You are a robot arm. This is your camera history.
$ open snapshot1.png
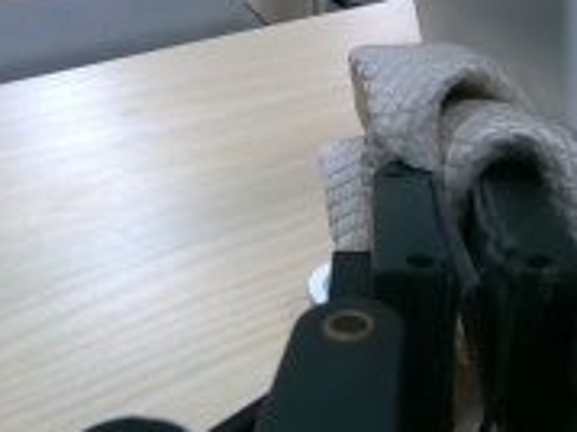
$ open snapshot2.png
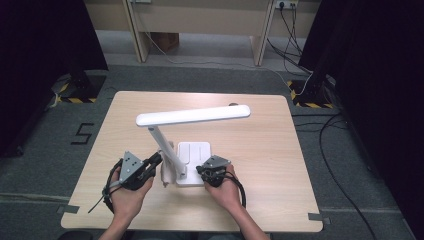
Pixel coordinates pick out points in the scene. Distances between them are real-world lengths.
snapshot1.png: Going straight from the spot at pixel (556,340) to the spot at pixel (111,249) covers 0.30 m.
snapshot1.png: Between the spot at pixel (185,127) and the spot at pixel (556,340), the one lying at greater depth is the spot at pixel (185,127).
